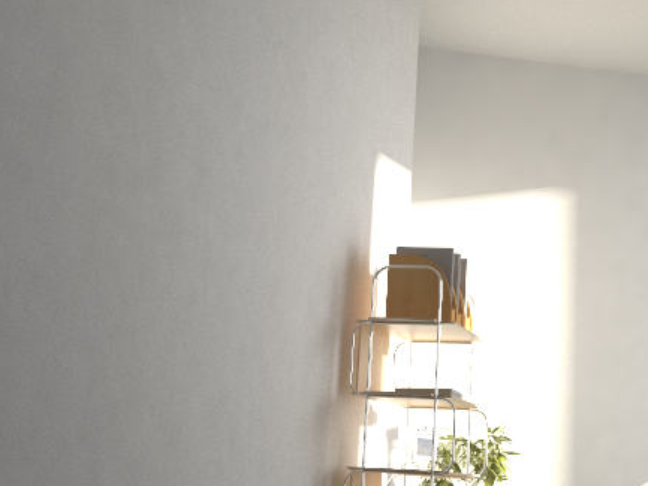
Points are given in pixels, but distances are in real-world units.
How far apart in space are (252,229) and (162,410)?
742mm

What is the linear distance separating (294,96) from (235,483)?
122 centimetres

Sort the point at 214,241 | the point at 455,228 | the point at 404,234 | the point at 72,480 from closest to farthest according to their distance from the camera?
the point at 72,480 < the point at 214,241 < the point at 404,234 < the point at 455,228

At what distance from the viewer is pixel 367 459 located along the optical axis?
5085 millimetres

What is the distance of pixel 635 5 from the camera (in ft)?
19.3

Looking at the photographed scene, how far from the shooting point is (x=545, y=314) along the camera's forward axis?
259 inches

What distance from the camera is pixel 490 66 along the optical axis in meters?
6.73

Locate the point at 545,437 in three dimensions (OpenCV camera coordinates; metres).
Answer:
(1.07, 0.93, 6.47)

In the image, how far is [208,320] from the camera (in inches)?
141

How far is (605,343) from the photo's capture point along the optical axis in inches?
260

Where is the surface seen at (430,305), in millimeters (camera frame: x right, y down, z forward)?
(381, 223, 4773)

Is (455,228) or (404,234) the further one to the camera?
(455,228)

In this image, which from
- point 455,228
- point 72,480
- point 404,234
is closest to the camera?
point 72,480

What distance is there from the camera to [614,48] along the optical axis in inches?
256

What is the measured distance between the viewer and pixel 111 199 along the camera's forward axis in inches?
119

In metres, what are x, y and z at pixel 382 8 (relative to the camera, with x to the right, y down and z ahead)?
(0.23, -0.94, 5.24)

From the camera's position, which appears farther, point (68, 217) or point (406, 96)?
point (406, 96)

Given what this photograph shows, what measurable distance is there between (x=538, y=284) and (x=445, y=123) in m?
0.93

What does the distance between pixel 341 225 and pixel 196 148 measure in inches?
52.5

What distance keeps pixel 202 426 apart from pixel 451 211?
3.23 meters

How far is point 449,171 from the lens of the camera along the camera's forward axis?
6.61 meters

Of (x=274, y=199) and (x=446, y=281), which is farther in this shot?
(x=446, y=281)

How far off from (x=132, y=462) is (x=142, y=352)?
0.83ft
